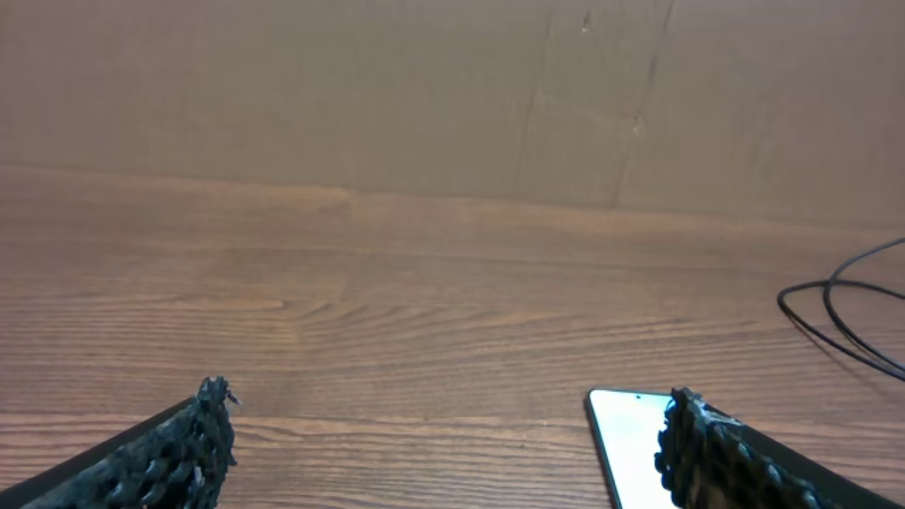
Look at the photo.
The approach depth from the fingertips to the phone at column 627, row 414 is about 163 mm.
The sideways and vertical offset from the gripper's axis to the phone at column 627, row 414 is 120 mm to the right and 165 mm down.
